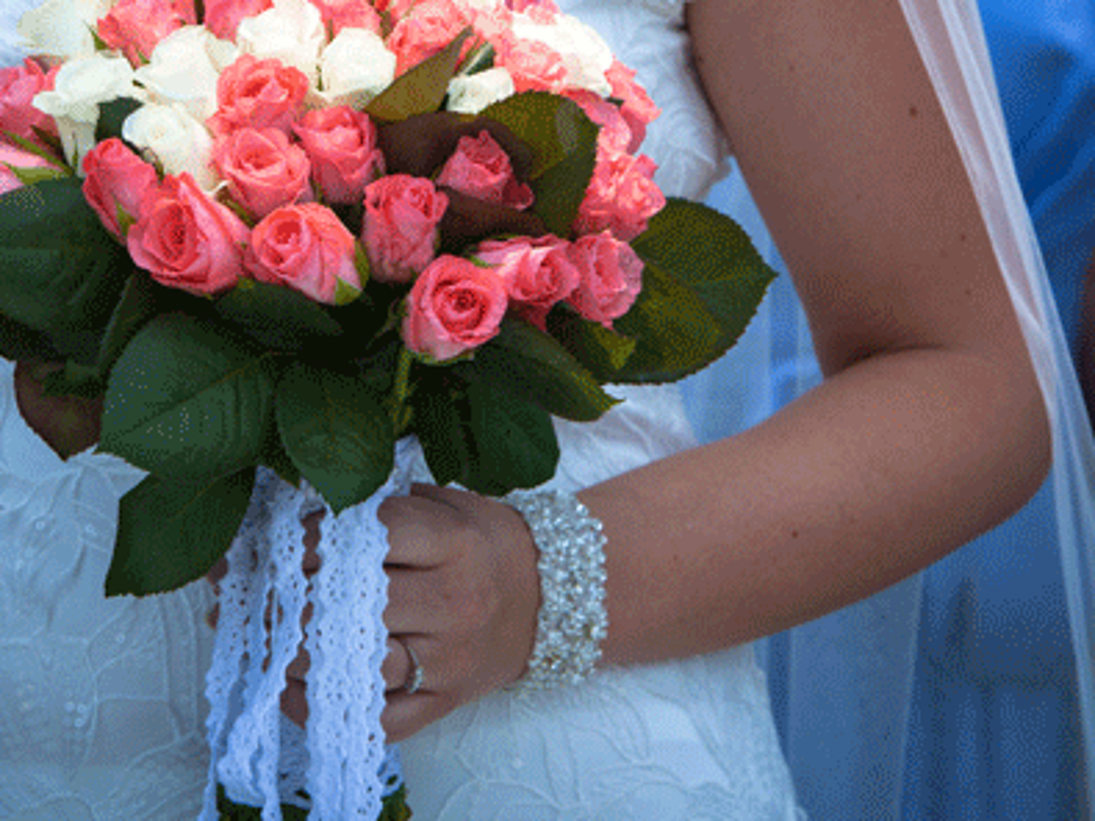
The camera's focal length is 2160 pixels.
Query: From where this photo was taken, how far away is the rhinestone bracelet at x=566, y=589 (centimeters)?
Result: Maybe 71.9 cm.
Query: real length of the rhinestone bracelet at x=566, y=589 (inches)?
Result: Looks like 2.5 in.
